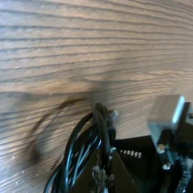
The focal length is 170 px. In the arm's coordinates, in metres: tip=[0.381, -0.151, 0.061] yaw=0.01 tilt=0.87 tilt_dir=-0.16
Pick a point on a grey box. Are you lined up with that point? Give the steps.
Grey box: at (170, 116)
Spot straight below the gripper: (34, 105)
Gap right in the image ≈ 0.068 m
Gap up in the image ≈ -0.008 m
Image right, in the arm's axes = (cos(yaw), sin(yaw)) = (cos(0.01), sin(0.01)) = (1.000, 0.010)
Image up, in the arm's axes = (-sin(yaw), cos(yaw)) = (-0.010, 1.000)
Move = gap right * image right + gap up * image up = 0.068 * (1.000, 0.010) + (-0.008) * (-0.010, 1.000) = (0.068, -0.007) m
New position = tip + move = (0.381, -0.151) + (0.068, -0.007) = (0.449, -0.158) m
Distance to move = sqrt(0.068^2 + (-0.007)^2) = 0.068 m
Lined up (within 0.02 m)? 0.068 >= 0.02, so no
